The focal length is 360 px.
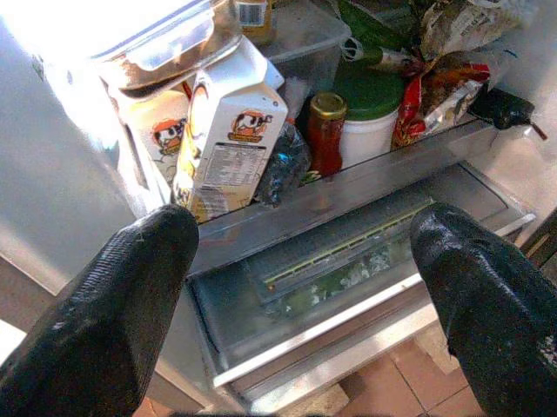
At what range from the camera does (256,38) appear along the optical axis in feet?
1.161

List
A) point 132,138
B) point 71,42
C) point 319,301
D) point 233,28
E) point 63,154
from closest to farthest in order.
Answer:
point 63,154 < point 71,42 < point 233,28 < point 132,138 < point 319,301

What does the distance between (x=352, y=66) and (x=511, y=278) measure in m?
0.389

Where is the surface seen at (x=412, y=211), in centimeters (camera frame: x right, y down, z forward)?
(19.3, 0.7, 51.9)

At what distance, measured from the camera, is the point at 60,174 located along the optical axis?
0.612ft

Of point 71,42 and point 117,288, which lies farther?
point 71,42

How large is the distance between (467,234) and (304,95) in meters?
0.318

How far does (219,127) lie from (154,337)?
0.252m

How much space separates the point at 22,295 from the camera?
0.155 meters

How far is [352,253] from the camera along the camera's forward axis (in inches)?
19.09

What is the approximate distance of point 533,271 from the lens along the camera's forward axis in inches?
2.65

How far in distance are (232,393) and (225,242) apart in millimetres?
204

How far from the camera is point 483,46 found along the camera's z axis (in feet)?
1.349

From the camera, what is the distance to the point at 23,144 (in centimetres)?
16.0

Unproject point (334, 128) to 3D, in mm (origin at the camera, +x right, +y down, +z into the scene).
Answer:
(58, -84, 377)

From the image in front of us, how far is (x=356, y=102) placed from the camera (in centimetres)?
39.4

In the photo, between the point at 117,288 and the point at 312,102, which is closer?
the point at 117,288

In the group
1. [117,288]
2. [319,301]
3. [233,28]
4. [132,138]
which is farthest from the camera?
[319,301]

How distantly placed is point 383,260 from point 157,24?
15.05 inches

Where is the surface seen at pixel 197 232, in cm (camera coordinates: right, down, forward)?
(-2.5, 0.8, 10.7)

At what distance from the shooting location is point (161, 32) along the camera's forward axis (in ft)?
0.859

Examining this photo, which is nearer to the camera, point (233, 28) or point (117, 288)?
point (117, 288)

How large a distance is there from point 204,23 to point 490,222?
0.454 m
